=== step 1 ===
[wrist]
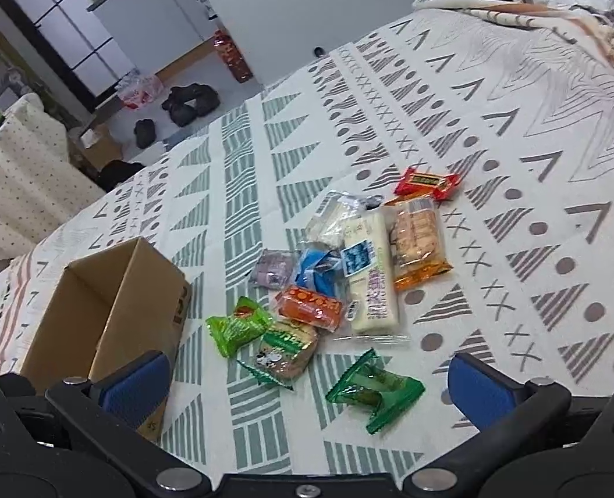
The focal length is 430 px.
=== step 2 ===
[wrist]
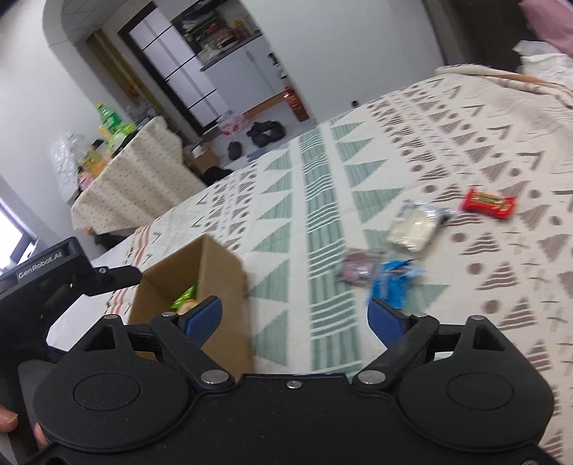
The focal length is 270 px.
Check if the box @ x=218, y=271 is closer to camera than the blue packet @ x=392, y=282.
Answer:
no
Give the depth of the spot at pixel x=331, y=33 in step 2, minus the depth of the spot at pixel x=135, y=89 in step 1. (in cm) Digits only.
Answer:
-130
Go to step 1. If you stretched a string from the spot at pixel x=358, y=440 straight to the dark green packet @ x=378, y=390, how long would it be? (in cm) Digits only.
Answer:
5
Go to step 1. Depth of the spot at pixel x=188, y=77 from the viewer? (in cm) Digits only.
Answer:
241
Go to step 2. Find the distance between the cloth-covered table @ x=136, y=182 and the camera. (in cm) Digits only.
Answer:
83
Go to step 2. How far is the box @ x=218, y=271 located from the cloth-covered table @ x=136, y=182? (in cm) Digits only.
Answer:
75
